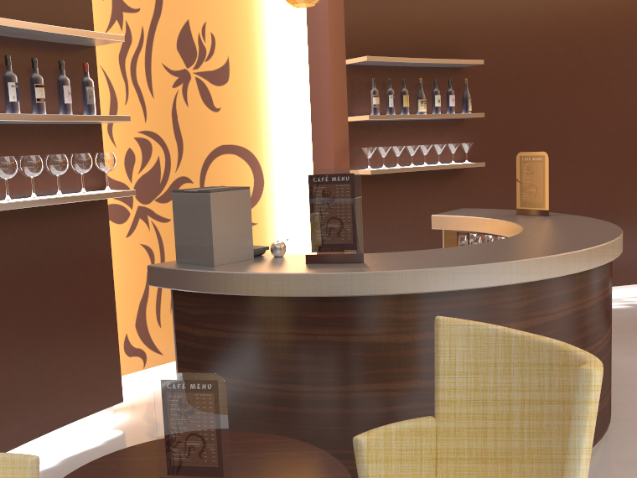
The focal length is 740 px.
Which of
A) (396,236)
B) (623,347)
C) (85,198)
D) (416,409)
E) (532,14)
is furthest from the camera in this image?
(532,14)

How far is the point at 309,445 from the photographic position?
234 cm

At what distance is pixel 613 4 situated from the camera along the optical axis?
7.08 m

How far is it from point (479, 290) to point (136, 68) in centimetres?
335

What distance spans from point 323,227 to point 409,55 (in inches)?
135

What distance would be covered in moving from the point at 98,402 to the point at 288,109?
10.3ft

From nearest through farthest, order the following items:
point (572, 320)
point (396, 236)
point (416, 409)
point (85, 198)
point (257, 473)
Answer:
point (257, 473), point (416, 409), point (572, 320), point (85, 198), point (396, 236)

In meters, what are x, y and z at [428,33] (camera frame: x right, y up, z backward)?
(0.94, 1.74, -6.34)

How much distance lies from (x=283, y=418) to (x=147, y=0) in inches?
139

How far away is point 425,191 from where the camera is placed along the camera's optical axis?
647 cm

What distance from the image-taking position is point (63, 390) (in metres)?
4.19

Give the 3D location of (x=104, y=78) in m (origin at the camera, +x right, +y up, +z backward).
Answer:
(-1.51, 1.13, -5.21)

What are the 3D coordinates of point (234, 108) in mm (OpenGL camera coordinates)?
(-688, 1063, -6060)

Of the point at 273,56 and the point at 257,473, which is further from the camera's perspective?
the point at 273,56

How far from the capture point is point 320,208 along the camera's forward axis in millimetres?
3253

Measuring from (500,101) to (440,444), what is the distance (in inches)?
190

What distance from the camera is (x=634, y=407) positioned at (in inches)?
173

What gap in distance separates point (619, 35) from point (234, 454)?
249 inches

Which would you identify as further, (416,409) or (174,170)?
(174,170)

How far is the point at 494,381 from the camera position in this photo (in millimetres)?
2469

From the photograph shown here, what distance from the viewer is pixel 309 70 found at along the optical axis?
7.20 m

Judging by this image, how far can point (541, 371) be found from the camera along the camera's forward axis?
2.33m

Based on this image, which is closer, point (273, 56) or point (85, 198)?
point (85, 198)
